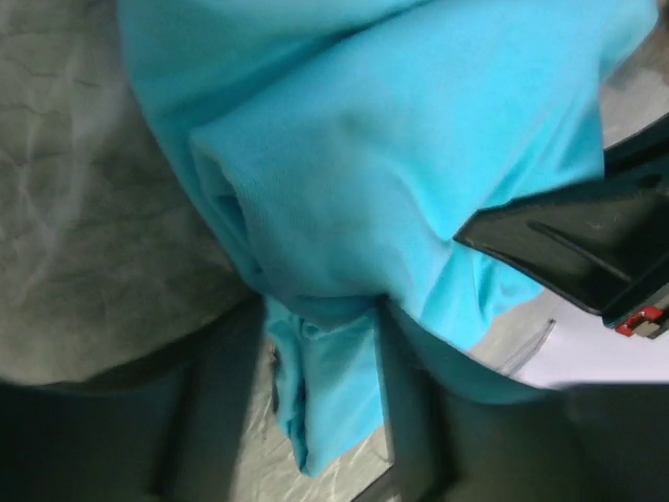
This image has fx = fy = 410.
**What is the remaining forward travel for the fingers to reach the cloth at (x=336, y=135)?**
10 mm

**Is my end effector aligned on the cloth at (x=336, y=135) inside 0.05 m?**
nope

